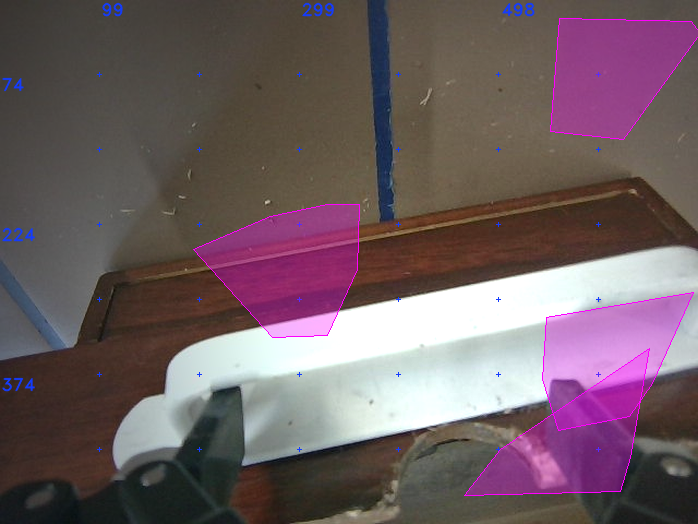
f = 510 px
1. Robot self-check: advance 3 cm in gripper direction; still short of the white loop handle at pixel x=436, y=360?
no
